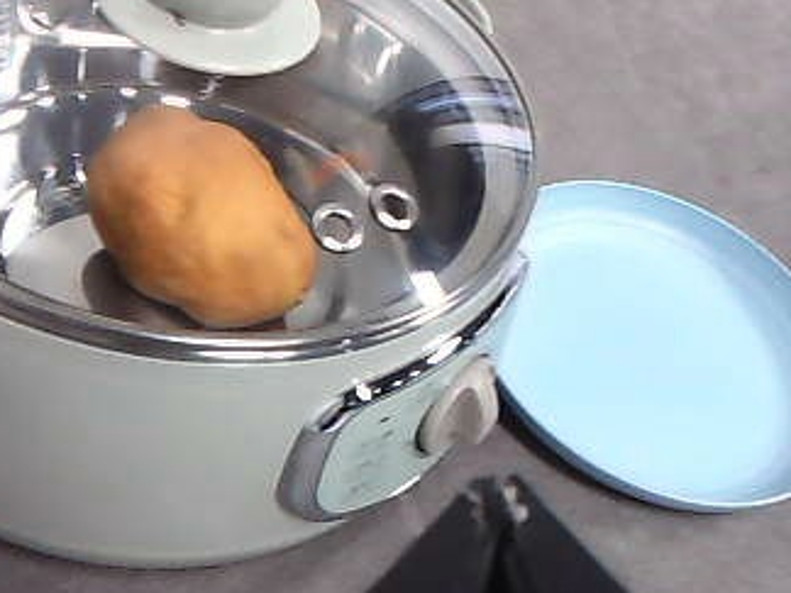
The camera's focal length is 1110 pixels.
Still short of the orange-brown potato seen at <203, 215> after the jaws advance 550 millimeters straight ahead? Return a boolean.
false
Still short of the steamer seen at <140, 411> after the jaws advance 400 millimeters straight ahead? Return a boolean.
false
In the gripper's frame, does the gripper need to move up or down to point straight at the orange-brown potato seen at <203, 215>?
In the gripper's frame, the vertical direction toward the orange-brown potato seen at <203, 215> is down.
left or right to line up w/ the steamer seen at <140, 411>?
The lateral correction needed for the steamer seen at <140, 411> is to the left.
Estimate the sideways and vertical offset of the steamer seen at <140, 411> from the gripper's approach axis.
In the end effector's frame, pointing the fingers straight at the steamer seen at <140, 411> calls for a shift of 3.9 inches left and 2.7 inches down.
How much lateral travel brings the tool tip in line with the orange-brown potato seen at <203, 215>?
Taken left-right from the claw, the orange-brown potato seen at <203, 215> is located 4.0 inches left.
